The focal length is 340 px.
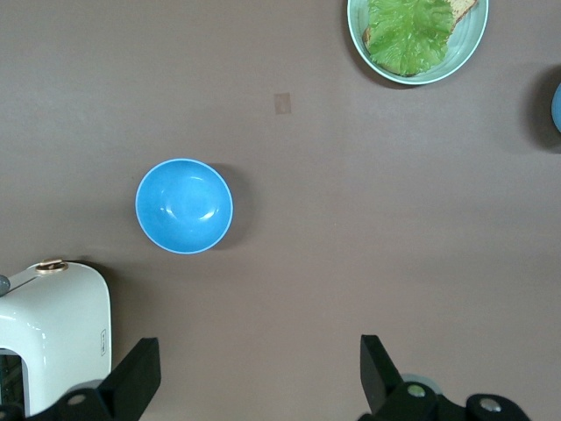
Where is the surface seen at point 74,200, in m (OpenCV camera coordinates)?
(-0.323, -0.021, 0.520)

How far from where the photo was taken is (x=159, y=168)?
47.0cm

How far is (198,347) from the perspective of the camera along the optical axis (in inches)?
22.36

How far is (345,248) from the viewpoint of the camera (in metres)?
0.546

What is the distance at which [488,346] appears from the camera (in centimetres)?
58.3

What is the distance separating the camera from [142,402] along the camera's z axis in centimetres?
13.1

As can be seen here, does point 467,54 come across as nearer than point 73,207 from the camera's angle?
Yes

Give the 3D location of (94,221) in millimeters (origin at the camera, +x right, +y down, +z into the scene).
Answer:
(-295, 11, 527)

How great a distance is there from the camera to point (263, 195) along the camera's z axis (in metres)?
0.528

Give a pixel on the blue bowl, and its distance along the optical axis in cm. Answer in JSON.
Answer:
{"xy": [185, 206], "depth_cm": 51.8}

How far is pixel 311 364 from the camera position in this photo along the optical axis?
579 mm

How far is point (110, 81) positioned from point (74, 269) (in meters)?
0.284

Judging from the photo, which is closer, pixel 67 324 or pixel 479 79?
pixel 67 324

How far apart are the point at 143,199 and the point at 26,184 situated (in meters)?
0.197

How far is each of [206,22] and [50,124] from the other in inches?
10.85

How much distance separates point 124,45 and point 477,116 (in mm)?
535

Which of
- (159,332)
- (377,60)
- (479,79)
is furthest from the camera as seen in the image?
(159,332)

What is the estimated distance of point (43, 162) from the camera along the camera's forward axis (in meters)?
0.508
